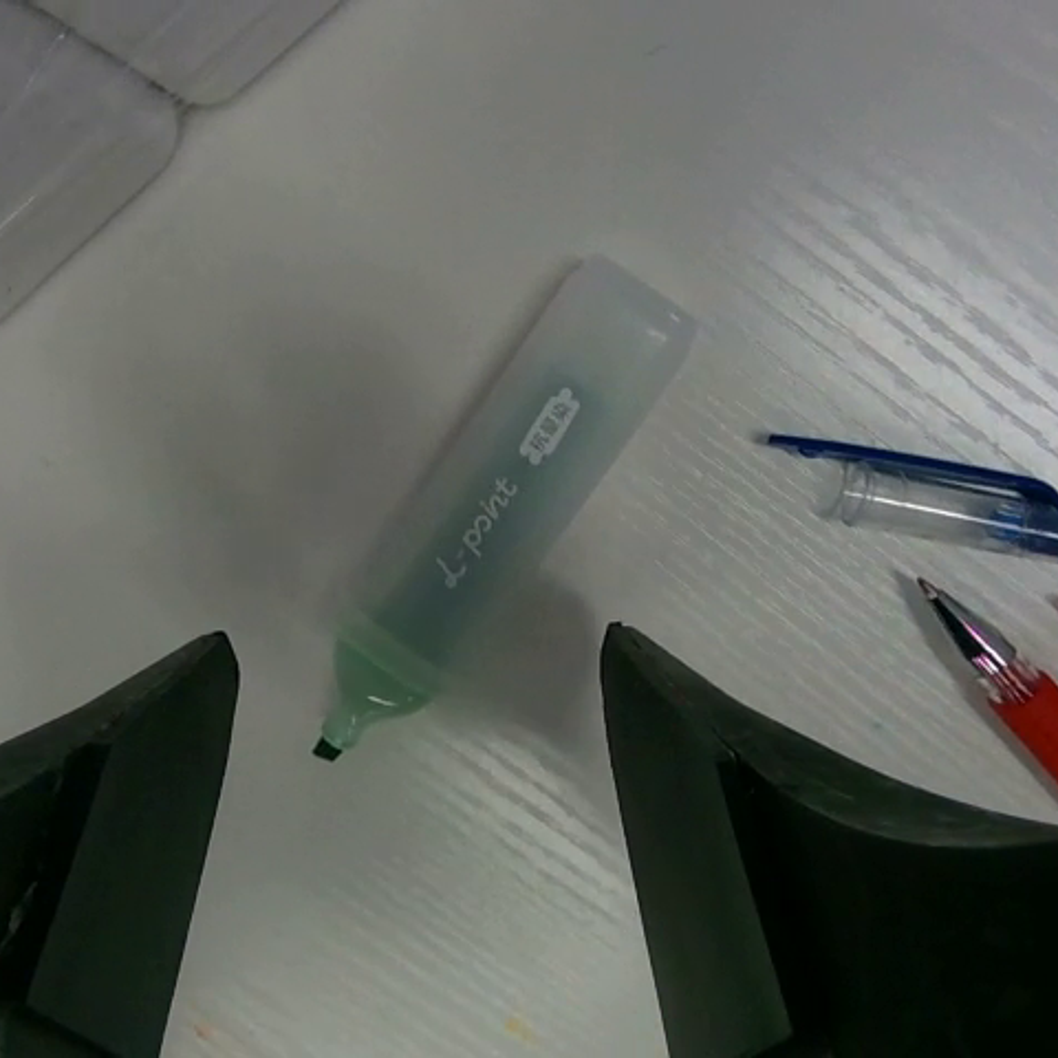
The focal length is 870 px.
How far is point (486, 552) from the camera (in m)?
0.151
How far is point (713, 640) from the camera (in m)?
0.155
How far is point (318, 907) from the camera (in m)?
0.177
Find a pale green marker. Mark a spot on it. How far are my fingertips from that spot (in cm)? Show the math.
Where the fingertips would meet: pixel (416, 648), depth: about 14.9 cm
Pale green marker: pixel (611, 340), depth: about 14.4 cm
Ahead = object depth - fingertip depth = 14.4 - 14.9 = -0.5 cm
Right of the fingertips: about 3.2 cm
Down from the fingertips: about -5.2 cm
Straight-line distance = sqrt(ahead^2 + right^2 + down^2) = sqrt((-0.5)^2 + 3.2^2 + (-5.2)^2) = 6.1 cm
